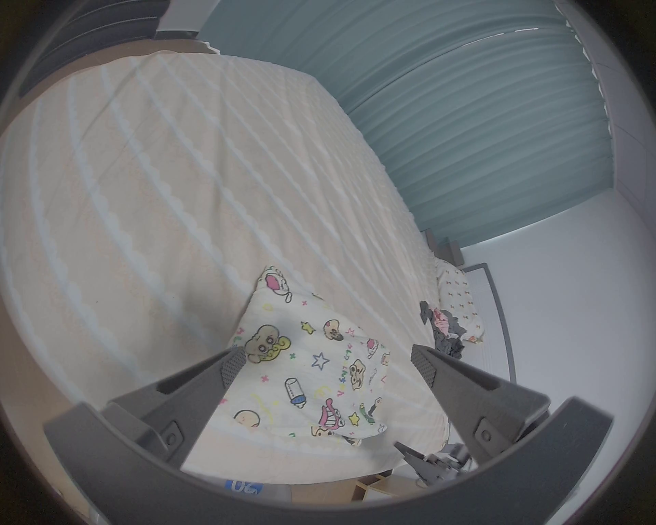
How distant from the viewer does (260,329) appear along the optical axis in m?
0.179

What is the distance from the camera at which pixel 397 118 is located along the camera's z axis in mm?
1005

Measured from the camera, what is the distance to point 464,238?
5.155 ft

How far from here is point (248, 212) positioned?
25.3 centimetres

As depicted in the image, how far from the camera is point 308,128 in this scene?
474mm

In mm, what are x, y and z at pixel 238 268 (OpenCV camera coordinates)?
(-116, 7, 218)

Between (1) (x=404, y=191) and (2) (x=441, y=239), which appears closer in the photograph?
(1) (x=404, y=191)

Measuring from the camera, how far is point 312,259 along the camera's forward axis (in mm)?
326

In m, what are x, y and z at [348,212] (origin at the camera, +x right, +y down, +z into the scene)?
(0.060, -0.138, 0.478)

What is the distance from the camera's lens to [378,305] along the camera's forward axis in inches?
17.83

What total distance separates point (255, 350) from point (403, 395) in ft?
1.665

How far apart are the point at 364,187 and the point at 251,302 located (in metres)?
0.605

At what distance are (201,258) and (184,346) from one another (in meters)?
0.100

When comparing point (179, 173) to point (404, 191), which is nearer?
point (179, 173)

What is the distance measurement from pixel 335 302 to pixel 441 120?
4.844 feet

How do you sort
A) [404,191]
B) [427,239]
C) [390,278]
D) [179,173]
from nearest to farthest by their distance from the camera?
[179,173]
[390,278]
[404,191]
[427,239]

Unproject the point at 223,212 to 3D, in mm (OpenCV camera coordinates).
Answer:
(-144, -70, 220)

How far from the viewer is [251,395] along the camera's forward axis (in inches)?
5.41

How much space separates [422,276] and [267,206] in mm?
898

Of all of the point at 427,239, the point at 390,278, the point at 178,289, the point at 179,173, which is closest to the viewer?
the point at 178,289

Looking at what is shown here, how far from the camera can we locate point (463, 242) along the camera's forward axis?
5.188 ft

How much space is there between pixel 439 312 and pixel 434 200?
3.442ft

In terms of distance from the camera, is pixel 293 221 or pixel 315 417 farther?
pixel 293 221
